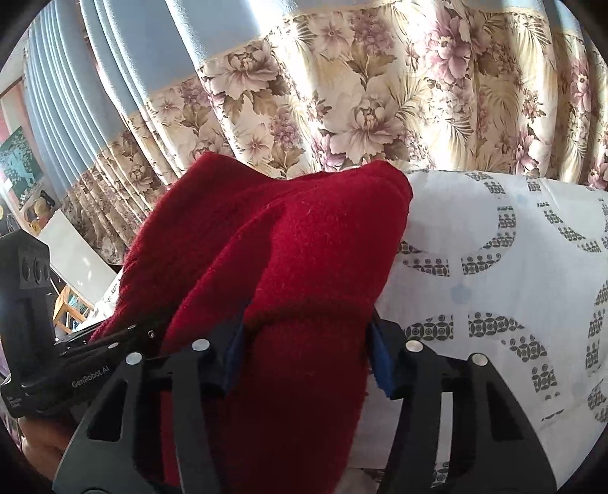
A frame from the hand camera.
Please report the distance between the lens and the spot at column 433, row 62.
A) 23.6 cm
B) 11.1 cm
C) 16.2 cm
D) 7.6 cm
A) 23.6 cm
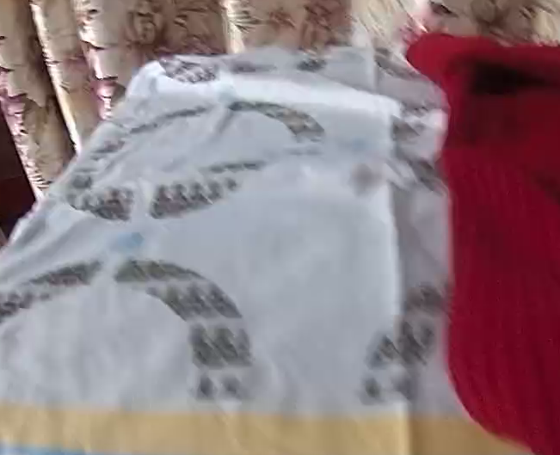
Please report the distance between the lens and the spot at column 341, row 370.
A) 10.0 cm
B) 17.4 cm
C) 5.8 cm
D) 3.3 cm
B) 17.4 cm
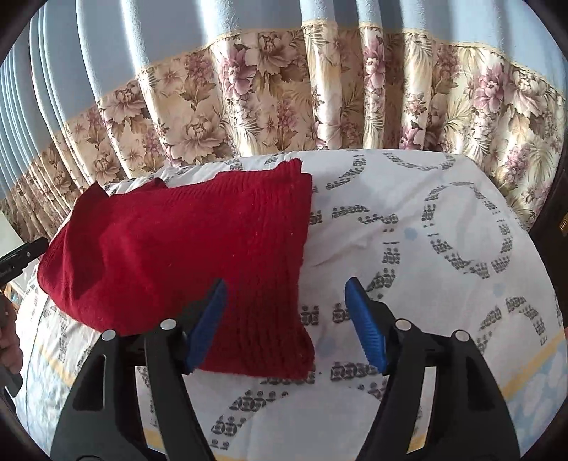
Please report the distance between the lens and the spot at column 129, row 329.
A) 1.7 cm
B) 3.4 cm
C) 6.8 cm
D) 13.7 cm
D) 13.7 cm
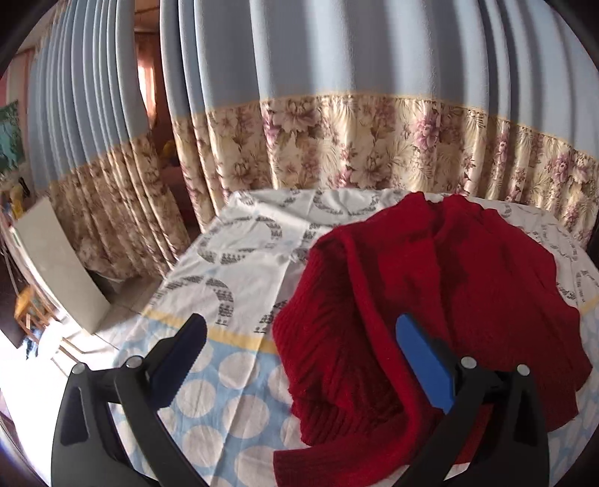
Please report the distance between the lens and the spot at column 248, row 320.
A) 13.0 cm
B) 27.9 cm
B) 27.9 cm
